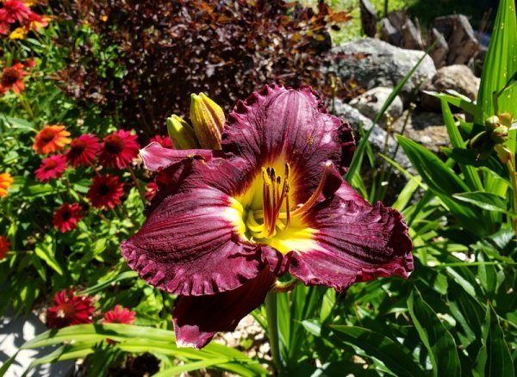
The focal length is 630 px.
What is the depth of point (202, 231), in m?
0.268
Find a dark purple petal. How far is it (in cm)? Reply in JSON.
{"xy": [196, 236], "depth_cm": 26.6}
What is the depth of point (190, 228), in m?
0.267
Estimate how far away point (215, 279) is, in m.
0.256
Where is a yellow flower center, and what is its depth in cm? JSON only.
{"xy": [275, 211], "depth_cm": 27.9}
